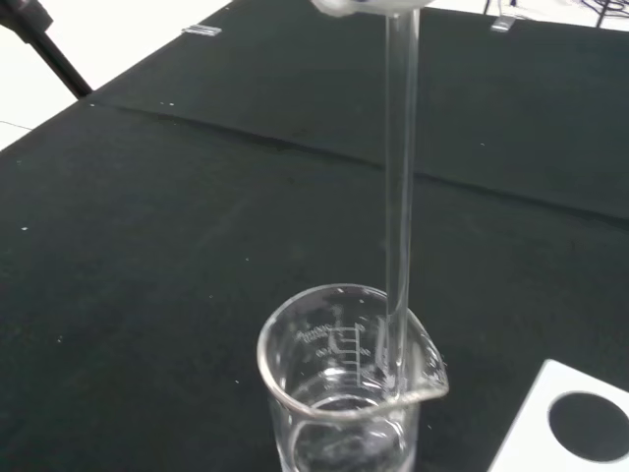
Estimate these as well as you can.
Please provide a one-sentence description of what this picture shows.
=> A clear glass rod extends down into a transparent graduated beaker on a black surface, with part of a white object with a round opening or dark circle at the lower right.
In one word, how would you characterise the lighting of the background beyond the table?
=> Bright
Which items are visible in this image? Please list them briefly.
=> Beaker, glass rod, black surface, white object with dark circle
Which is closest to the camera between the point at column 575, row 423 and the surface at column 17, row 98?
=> point at column 575, row 423
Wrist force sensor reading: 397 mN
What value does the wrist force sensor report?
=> 397 mN
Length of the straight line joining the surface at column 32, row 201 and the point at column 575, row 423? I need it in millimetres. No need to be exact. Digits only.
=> 425
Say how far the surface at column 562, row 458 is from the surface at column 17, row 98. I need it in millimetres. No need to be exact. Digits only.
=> 2122
